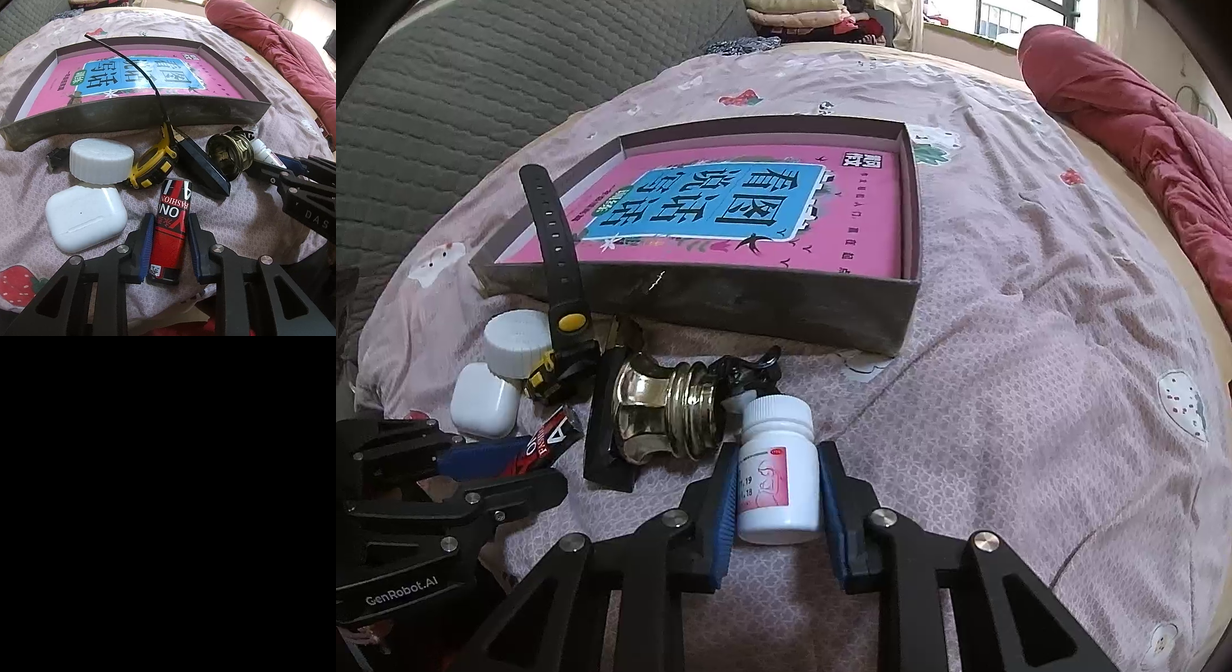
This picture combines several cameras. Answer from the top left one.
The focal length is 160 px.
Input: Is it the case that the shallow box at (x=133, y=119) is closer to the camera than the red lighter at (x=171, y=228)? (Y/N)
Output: N
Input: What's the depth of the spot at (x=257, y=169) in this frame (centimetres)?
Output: about 13.9 cm
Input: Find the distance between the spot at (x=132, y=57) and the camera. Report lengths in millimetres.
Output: about 220 mm
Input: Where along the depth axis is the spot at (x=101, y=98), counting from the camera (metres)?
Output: about 0.153 m
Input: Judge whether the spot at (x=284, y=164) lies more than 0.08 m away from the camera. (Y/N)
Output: Y
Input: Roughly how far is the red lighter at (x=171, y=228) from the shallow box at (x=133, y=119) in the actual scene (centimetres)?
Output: about 9.4 cm
